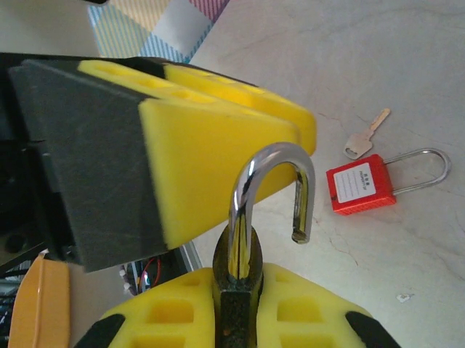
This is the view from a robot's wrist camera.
[request] What translation vector, in centimetres, points from the camera to the key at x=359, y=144? Axes: x right, y down, z forward.
[reply] 11.8, -2.8, 25.9
[request] In centimetres, what is the displacement from the camera's optical center to the padlock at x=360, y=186? Use the axes x right, y down, z forward.
[reply] 10.5, 0.9, 22.7
